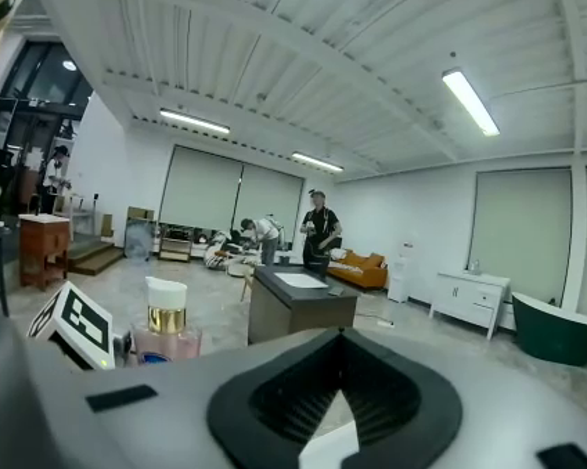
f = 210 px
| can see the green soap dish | No. |
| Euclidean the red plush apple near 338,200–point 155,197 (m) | Not in the image. |
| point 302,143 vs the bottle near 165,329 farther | point 302,143 |
